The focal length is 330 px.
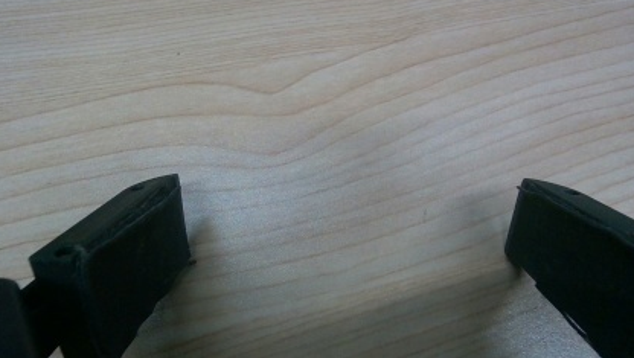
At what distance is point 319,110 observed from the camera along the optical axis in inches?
4.58

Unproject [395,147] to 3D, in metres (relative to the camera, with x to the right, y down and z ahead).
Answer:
(0.026, -0.011, 0.110)

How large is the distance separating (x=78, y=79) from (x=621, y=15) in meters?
0.215

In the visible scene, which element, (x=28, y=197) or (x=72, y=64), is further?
(x=72, y=64)

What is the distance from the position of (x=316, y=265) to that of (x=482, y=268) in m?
0.048

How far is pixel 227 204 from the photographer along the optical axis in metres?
0.103

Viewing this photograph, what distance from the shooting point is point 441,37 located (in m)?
0.131

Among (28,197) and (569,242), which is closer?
(569,242)

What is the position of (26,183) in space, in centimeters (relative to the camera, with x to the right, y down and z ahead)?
(-9.3, 0.1, 10.5)

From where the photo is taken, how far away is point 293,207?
0.336 ft

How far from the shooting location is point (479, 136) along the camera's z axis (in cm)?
11.2

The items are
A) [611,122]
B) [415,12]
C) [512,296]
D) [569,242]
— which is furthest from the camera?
[415,12]

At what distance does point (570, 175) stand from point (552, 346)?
2.06 inches

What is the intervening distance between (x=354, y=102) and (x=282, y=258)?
5.9cm

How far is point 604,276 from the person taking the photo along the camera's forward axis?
5.7cm

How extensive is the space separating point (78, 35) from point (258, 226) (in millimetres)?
111

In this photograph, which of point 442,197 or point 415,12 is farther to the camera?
point 415,12

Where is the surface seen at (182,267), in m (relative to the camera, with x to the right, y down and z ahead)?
(-0.036, 0.024, 0.088)

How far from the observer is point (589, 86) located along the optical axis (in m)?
0.120

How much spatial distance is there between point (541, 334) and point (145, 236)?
0.103 metres

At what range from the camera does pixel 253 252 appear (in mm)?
97

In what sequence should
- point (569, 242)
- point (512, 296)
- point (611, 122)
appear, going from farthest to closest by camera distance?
point (611, 122), point (512, 296), point (569, 242)

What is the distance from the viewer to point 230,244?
3.86 inches
